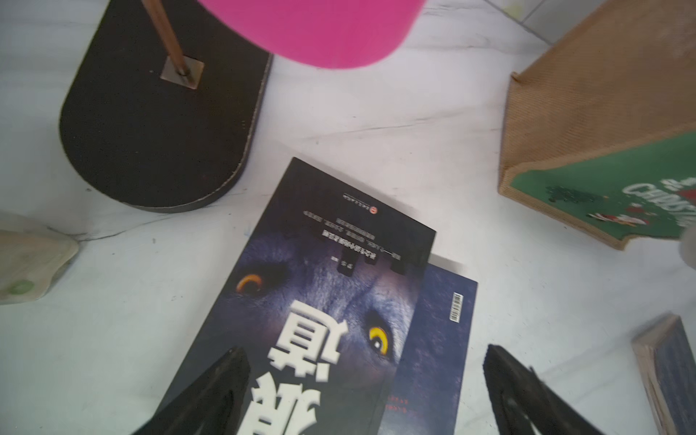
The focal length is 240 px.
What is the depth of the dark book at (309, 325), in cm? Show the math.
Physical span ≈ 14.2 cm
Opposite edges: (227, 281), (395, 371)
Apparent span = √((395 - 227)² + (371 - 281)²) = 191 px
Depth = focal length × physical span / apparent span = 240 × 14.2 / 191 = 17.8 cm
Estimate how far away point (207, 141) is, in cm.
19.5
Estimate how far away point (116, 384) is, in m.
0.169
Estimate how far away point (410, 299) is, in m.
0.206
